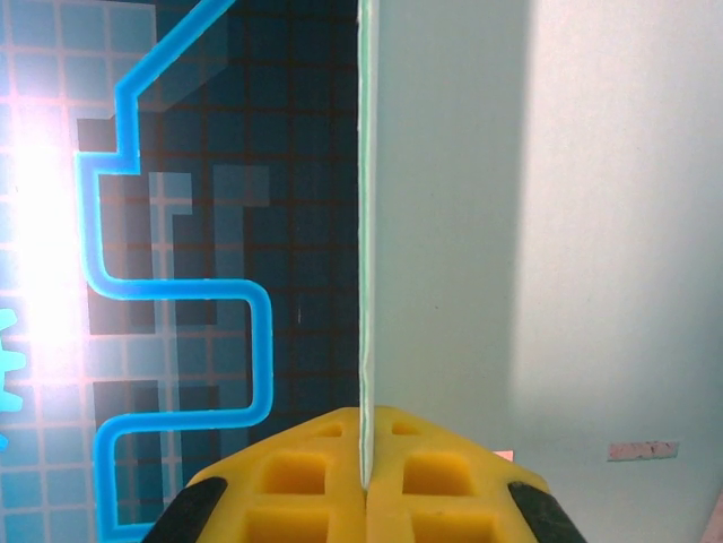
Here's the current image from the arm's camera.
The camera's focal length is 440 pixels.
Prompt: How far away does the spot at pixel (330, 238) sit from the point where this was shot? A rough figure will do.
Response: 38 centimeters.

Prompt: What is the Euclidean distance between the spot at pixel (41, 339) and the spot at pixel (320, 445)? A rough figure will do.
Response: 38 centimeters.

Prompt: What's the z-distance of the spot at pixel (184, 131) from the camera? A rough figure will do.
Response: 36 centimeters.

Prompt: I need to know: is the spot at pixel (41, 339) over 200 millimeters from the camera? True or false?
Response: True.

